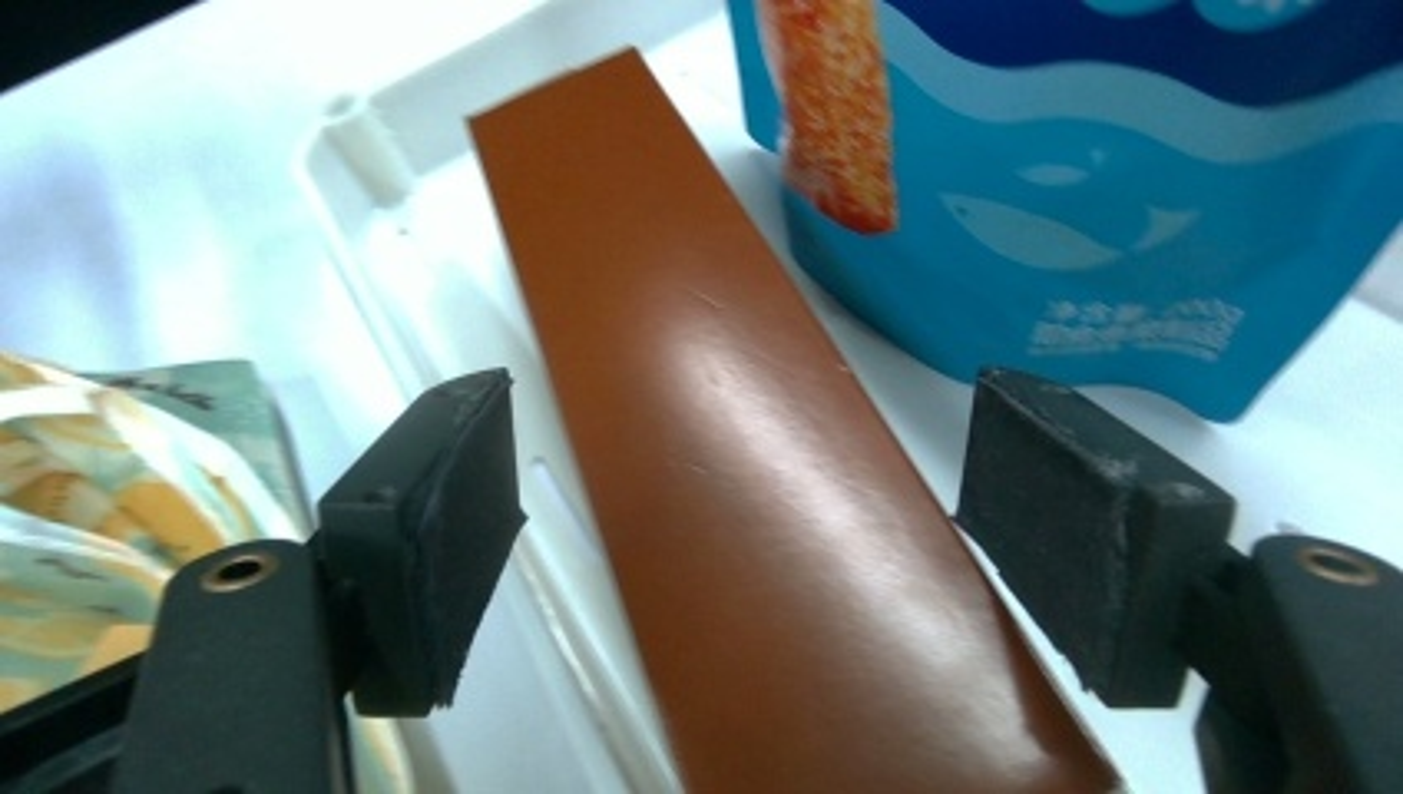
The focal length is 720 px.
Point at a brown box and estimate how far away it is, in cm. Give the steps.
Pixel: (779, 497)
Opposite edges: (616, 571), (871, 404)
Size in pixels = √((871 - 616)² + (571 - 404)²) = 305 px
Physical size ≈ 4.9 cm
Depth = focal length · physical size / size in pixels = 720 · 4.9 / 305 = 11.6 cm
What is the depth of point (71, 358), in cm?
25.2
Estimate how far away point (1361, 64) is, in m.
0.093
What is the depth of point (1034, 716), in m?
0.084
